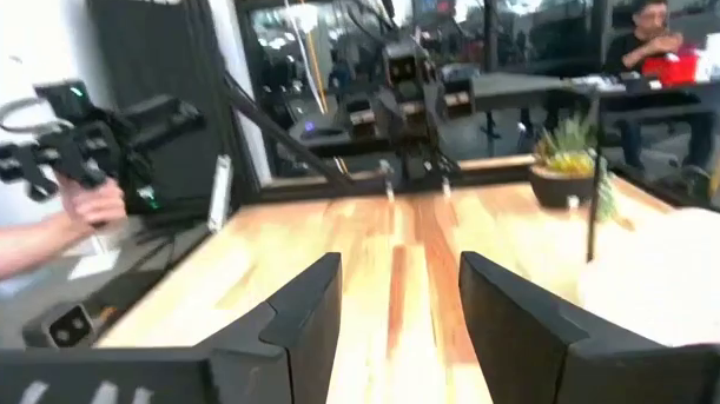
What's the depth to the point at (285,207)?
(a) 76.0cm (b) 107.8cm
a

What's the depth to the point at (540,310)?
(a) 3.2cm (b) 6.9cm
b

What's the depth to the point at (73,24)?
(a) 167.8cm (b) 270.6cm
b

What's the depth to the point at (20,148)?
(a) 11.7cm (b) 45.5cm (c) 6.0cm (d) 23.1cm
b

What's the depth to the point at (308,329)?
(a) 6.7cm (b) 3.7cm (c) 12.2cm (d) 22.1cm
a

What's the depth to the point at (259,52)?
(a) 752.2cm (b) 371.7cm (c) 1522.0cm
b

